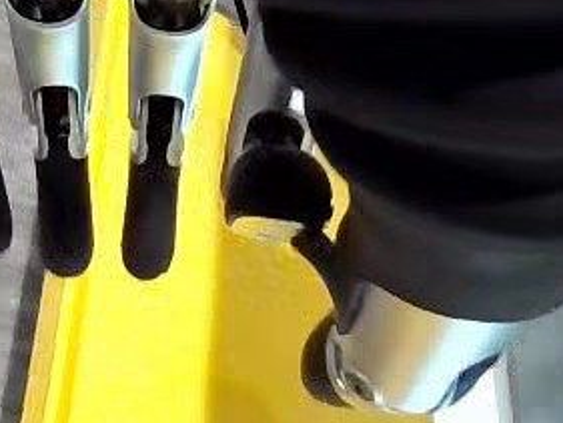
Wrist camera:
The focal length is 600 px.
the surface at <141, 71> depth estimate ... 149 mm
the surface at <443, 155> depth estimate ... 64 mm
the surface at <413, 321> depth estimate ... 88 mm
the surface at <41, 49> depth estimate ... 121 mm
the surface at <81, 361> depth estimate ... 424 mm
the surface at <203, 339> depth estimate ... 491 mm
